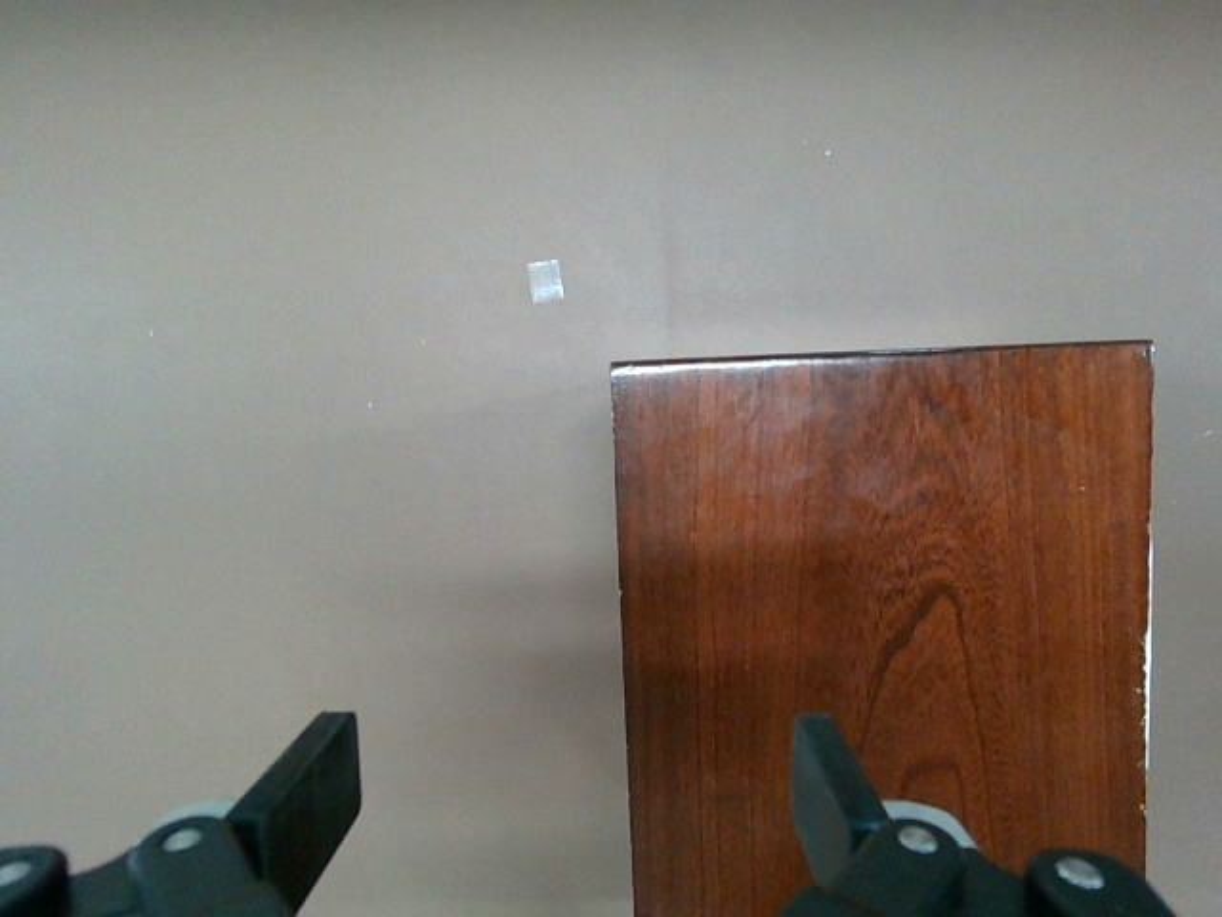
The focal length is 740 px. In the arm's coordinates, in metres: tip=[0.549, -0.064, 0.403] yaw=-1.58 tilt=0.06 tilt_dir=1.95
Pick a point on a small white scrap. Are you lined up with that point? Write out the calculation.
Small white scrap: pixel (545, 272)
Going straight down, the gripper lands at: (620, 548)
Gap right in the image ≈ -0.067 m
Gap up in the image ≈ 0.164 m
Image right, in the arm's axes = (cos(yaw), sin(yaw)) = (cos(-1.58), sin(-1.58)) = (-0.009, -1.000)
Image up, in the arm's axes = (-sin(yaw), cos(yaw)) = (1.000, -0.009)
Move = gap right × image right + gap up × image up = -0.067 × (-0.009, -1.000) + 0.164 × (1.000, -0.009) = (0.165, 0.066) m
New position = tip + move = (0.549, -0.064) + (0.165, 0.066) = (0.714, 0.002) m
Distance to move = √(0.165² + 0.066²) = 0.178 m
Lined up (within 0.02 m)? 0.178 ≥ 0.02, so no
